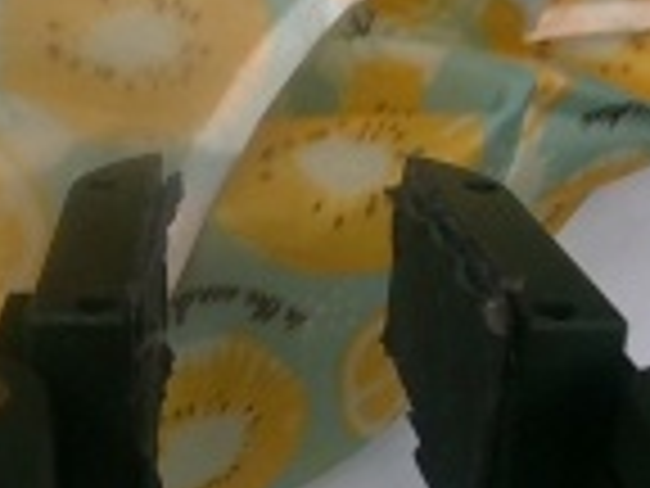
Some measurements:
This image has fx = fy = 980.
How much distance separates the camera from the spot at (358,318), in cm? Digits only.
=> 19.1
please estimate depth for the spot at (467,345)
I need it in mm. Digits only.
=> 88
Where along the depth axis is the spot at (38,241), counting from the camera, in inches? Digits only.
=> 6.2
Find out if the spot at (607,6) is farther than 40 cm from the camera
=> nope
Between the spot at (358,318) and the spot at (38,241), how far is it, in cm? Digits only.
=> 6.4
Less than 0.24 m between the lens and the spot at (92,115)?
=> yep
